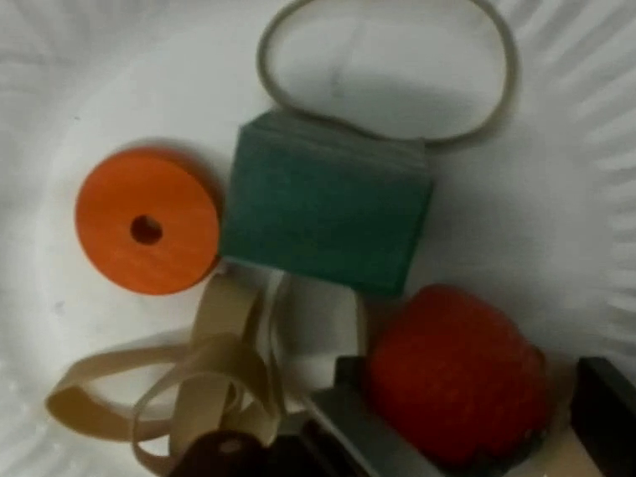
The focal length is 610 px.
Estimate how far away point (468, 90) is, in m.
0.15
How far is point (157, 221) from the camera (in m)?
0.16
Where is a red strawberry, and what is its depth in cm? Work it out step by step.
Pixel: (450, 370)
Opposite edges: (390, 319), (530, 446)
Size in the image = sqrt((530 - 390)**2 + (446 - 319)**2) = 189 px
Physical size ~ 4.3 cm
Distance from the camera = focal length * physical size / size in the image = 610 * 4.3 / 189 = 13.9 cm
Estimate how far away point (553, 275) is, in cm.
16.6
